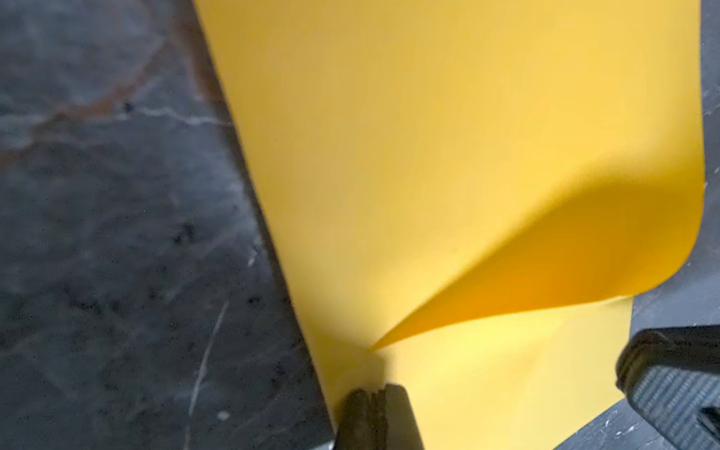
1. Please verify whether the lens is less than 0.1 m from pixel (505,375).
No
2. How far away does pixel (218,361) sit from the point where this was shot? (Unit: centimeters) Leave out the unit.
7.8
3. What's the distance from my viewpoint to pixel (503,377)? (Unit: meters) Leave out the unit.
0.126
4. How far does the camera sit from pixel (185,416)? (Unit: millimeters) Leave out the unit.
80
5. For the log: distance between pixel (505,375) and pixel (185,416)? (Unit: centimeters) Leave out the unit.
8.1
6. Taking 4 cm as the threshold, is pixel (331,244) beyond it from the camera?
Yes
